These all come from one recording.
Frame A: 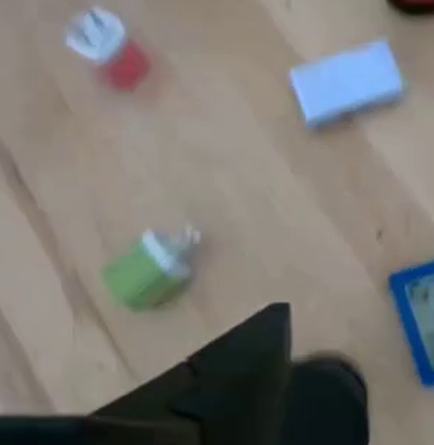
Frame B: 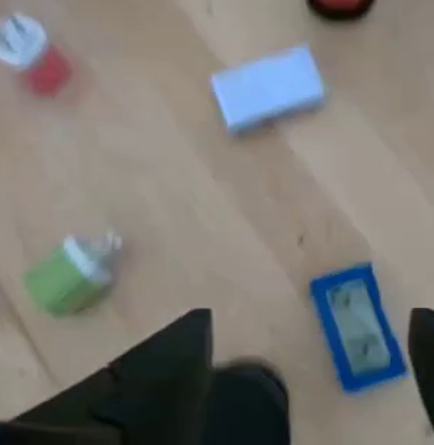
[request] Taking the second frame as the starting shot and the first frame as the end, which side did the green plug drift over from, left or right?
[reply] left
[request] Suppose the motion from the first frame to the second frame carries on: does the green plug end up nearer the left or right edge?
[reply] left
